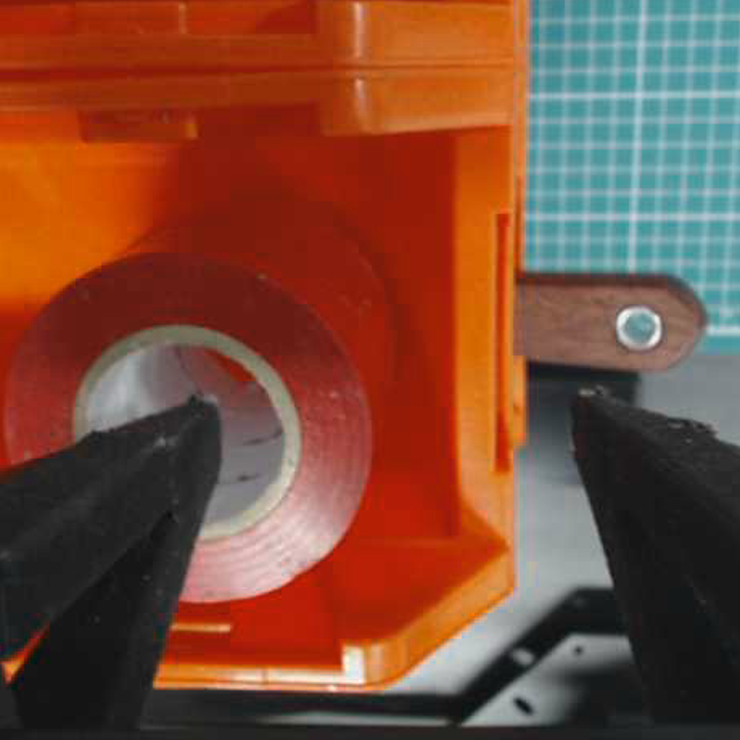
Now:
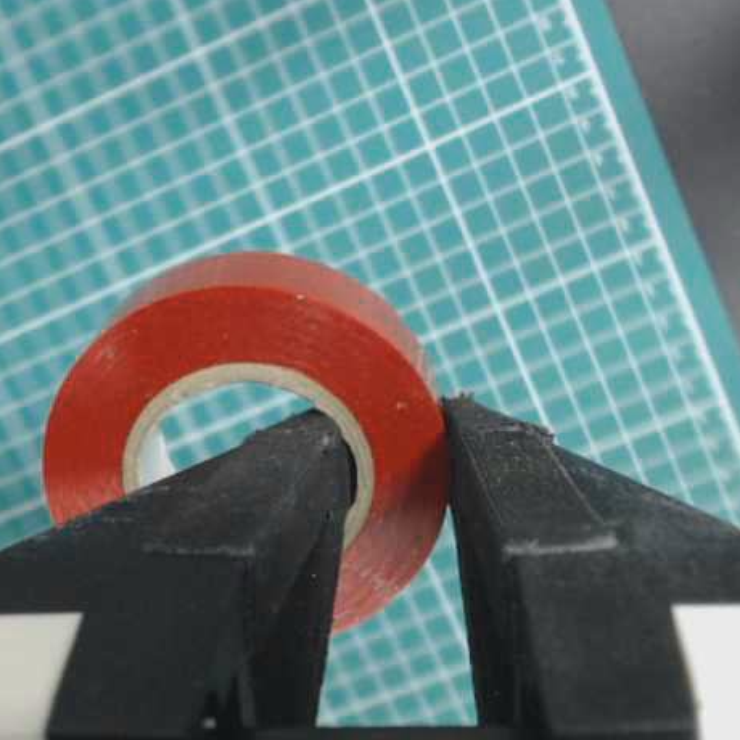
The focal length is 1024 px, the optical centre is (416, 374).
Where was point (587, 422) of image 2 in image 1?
out of view
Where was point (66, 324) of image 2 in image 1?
out of view
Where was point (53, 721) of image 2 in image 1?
on the gripper
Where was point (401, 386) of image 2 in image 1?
moved
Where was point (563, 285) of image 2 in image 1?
out of view
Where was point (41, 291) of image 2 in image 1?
out of view
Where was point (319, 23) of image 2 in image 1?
out of view
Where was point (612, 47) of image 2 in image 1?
out of view
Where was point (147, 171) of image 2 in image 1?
out of view
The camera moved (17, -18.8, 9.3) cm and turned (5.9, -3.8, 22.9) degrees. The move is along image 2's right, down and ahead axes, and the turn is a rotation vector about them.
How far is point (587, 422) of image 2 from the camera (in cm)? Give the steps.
Same point in image 1: out of view, so can't triangulate
Depth by eye ≈ 30.6 cm
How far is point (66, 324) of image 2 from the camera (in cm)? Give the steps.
Same point in image 1: out of view, so can't triangulate
Depth by eye ≈ 31.5 cm
